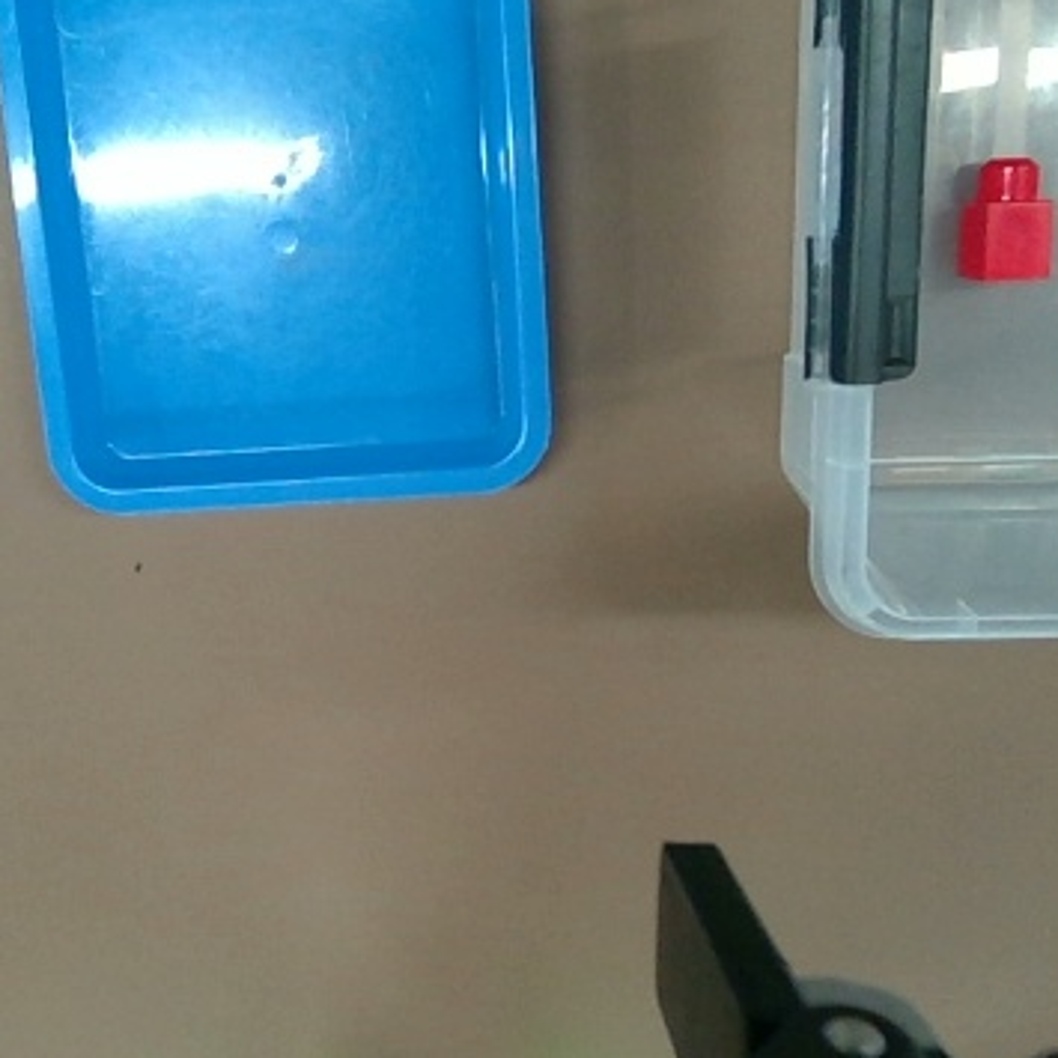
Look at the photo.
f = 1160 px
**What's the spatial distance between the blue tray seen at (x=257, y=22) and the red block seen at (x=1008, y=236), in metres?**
0.380m

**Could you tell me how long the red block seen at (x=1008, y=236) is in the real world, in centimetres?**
5.8cm

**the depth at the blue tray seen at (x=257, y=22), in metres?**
0.583m

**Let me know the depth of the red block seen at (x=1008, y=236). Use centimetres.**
54.3cm

